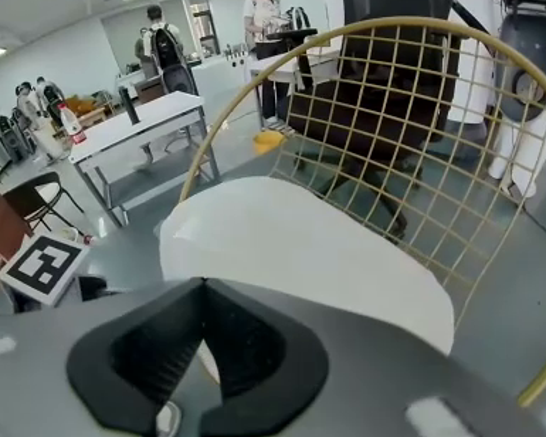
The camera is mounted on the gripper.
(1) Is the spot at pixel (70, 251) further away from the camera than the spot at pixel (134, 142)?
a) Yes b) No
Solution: b) No
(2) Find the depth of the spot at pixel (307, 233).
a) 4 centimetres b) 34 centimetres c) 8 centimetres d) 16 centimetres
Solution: b) 34 centimetres
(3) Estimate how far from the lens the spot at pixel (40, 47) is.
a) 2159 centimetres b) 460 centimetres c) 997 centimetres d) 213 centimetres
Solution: d) 213 centimetres
